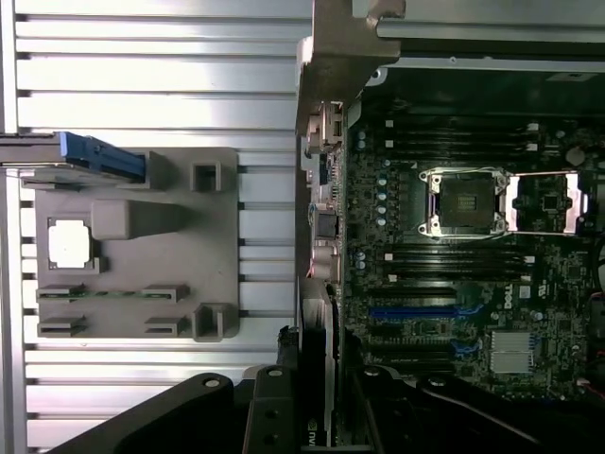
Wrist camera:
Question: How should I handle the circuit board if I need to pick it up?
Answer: By its edges, after grounding yourself

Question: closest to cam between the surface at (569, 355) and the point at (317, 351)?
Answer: point at (317, 351)

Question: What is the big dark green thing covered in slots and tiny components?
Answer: A computer motherboard

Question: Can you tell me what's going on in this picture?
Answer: A robot gripper is over a computer motherboard in an open case, beside a grey fixture holding some parts on a ribbed metal surface.

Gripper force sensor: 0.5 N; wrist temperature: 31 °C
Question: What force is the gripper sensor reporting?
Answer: 0.5 N

